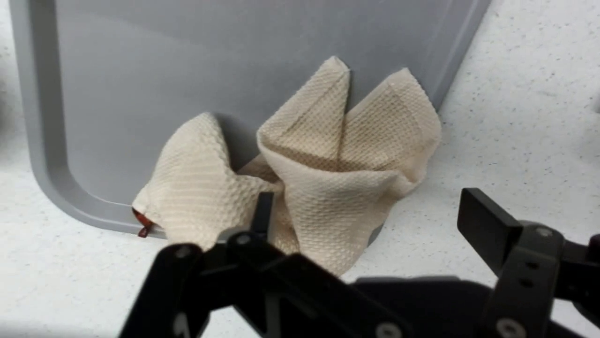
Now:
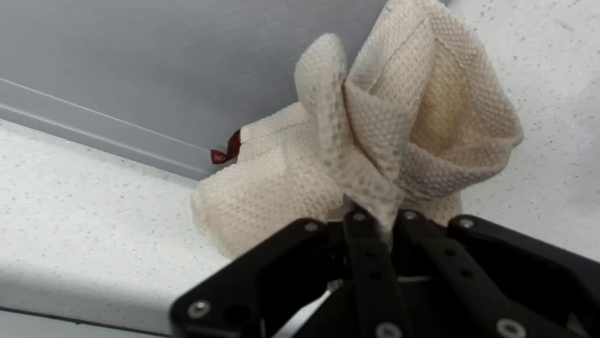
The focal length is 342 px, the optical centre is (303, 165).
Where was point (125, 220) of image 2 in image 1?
hidden
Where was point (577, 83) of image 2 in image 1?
[574, 133]
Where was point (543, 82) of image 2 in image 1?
[543, 137]
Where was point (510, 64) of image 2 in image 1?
[509, 129]
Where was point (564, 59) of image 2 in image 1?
[557, 117]
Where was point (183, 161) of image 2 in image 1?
hidden
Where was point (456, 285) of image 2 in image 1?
on the gripper
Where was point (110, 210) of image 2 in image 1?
hidden
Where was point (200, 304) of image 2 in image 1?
on the gripper
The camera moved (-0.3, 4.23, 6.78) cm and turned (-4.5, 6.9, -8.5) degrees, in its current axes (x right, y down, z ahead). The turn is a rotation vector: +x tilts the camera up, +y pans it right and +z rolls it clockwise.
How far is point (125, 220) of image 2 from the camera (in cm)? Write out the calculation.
Same point in image 1: hidden, so can't triangulate
Depth by eye ≈ 30.9 cm
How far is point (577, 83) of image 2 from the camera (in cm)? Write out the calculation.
Same point in image 1: (574, 133)
Lens distortion: small
Without the rotation = (574, 133) rotated by (4.5, -6.9, 8.5) degrees = (517, 144)
Shift in y = 144 - 83 = 61 px
Pixels from centre = 144 - 165 = -21 px
Depth = (focal length * move down - pixels from centre * move ahead) / shift = (342 * 4.23 - (-21) * 6.78) / 61 = (1446.66 - (-142.38)) / 61 = 1589.04 / 61 = 26.0 cm
